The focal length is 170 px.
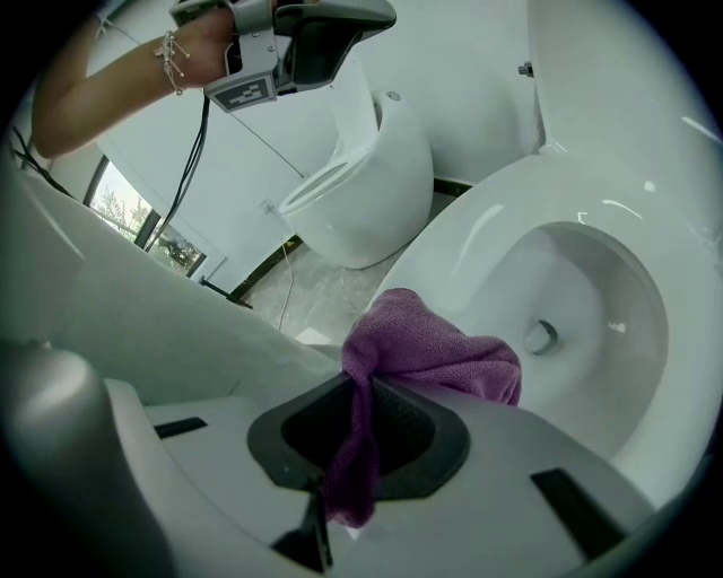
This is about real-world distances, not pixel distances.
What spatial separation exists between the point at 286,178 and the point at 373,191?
0.885m

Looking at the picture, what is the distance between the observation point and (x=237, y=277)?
50.02 inches

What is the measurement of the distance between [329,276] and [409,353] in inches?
34.15

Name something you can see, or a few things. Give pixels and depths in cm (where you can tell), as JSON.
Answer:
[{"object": "bowl", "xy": [593, 306]}, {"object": "seat", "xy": [463, 243], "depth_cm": 15.3}, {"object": "purple cloth", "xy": [424, 344], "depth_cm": 10.0}]

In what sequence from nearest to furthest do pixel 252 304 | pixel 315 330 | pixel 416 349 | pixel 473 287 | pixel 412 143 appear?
pixel 416 349, pixel 473 287, pixel 412 143, pixel 315 330, pixel 252 304

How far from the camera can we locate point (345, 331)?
71.2 cm

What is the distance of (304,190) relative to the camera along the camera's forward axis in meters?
0.676

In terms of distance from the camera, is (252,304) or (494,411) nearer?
(494,411)

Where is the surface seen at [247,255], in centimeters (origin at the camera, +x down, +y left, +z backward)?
(-27.3, 93.5, -122.0)

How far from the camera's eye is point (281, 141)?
0.854 meters

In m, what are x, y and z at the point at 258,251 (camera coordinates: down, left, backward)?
(-0.308, 0.849, -1.237)

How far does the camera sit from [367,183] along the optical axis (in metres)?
0.506

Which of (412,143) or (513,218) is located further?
(412,143)

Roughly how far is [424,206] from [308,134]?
37.56 inches

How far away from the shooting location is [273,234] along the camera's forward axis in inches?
48.01

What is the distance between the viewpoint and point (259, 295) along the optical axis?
3.950ft

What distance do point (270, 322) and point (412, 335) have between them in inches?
42.46

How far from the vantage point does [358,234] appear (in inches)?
25.13
